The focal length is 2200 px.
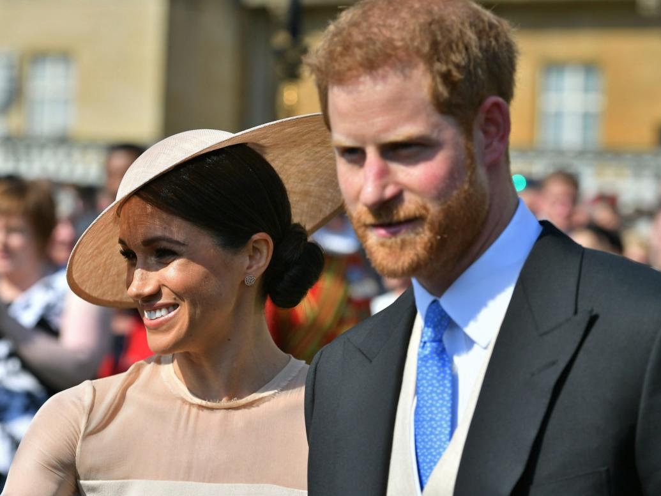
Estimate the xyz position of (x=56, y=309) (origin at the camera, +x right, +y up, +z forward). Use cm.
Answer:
(-123, -27, 988)

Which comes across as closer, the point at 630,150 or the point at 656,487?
the point at 656,487

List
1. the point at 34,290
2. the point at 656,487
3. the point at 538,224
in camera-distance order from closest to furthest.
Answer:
the point at 656,487 < the point at 538,224 < the point at 34,290

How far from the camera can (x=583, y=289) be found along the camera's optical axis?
4.28m

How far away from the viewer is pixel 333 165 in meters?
6.41

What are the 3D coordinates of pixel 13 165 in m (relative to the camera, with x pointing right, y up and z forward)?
(-5.83, 1.52, 40.37)

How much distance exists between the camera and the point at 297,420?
5898 millimetres

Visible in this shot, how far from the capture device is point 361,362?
4887 millimetres

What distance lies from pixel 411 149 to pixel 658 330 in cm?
60

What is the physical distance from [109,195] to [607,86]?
1512 inches

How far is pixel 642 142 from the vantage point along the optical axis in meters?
49.1

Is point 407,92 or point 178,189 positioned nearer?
point 407,92

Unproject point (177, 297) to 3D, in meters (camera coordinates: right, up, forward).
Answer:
(-0.39, -0.13, 5.65)

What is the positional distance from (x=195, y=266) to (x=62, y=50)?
4707cm

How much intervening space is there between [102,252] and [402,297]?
156 cm

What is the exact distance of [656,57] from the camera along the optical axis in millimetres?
48677

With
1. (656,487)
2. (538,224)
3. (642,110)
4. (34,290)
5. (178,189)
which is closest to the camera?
(656,487)

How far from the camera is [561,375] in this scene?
4109mm

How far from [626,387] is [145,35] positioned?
153ft

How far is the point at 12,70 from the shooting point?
47.5m

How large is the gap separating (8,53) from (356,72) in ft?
159

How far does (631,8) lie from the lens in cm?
4905

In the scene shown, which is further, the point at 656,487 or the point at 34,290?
the point at 34,290
